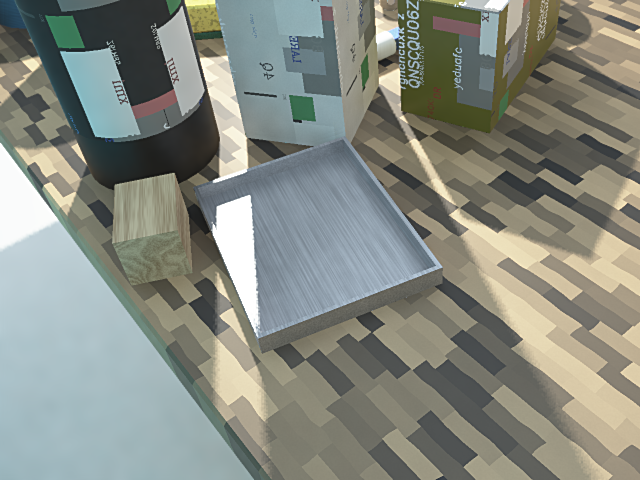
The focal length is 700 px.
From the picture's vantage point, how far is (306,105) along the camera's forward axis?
429 millimetres

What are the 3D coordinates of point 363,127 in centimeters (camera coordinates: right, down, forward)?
(2.8, -7.4, 46.0)

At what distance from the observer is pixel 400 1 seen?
411mm

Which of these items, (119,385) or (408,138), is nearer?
(408,138)

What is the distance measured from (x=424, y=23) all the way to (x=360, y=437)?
24.2 cm

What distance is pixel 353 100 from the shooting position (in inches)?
17.29

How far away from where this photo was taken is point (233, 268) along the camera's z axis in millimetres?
379

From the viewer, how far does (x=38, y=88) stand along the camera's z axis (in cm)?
54.0

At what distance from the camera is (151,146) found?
0.41 meters

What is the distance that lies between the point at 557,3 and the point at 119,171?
1.030 ft

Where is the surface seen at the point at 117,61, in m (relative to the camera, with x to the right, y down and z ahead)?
(-0.108, -0.095, 0.374)

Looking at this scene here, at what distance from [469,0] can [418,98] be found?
0.07 metres

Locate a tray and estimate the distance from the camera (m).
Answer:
[313, 242], 0.386 m

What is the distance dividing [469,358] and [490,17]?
18.9 cm

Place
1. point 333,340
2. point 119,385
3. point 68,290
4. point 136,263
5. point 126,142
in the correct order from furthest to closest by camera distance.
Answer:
1. point 68,290
2. point 119,385
3. point 126,142
4. point 136,263
5. point 333,340

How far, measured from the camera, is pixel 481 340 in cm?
33.3

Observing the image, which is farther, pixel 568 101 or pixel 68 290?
pixel 68 290

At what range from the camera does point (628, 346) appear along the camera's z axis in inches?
12.66
